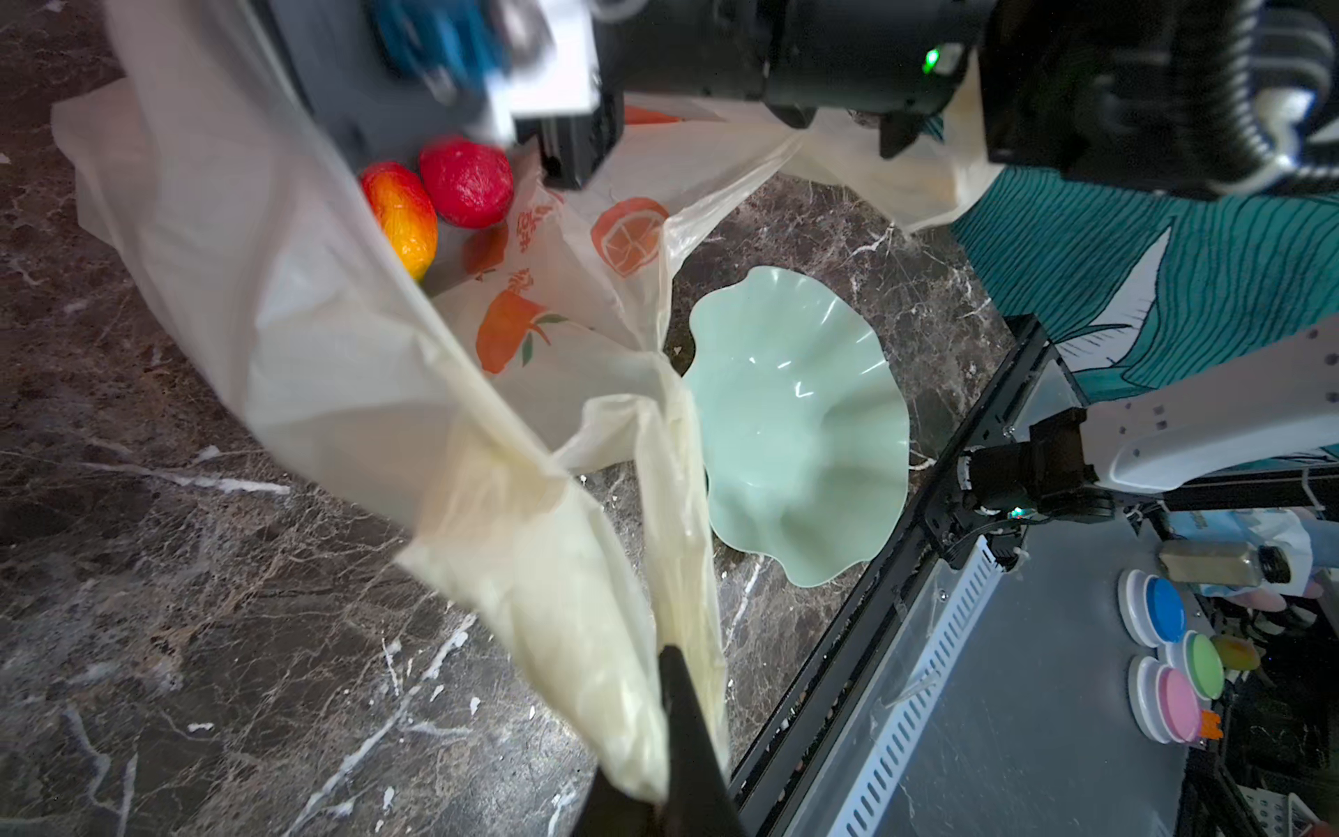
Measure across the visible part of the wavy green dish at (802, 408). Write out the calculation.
Actual size ≈ 22.5 cm
Edges: (773, 267), (829, 580)
Size in pixels = √((829 - 773)² + (580 - 267)²) = 318 px
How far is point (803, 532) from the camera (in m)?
0.370
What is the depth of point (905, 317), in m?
0.540
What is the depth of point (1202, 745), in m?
0.589
